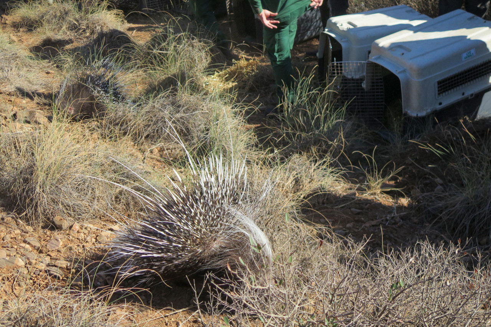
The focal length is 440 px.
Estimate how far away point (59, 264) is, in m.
2.689
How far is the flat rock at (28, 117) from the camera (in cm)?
421.1
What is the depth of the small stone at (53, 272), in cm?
261.5
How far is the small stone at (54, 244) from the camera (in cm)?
285.7
